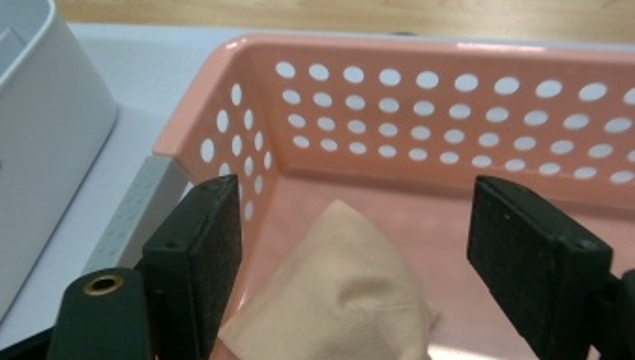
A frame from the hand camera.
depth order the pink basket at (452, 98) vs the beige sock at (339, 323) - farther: the pink basket
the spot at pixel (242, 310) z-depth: 17.6 centimetres
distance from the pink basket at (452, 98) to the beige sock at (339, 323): 10.0 centimetres
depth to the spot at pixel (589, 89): 14.9 centimetres
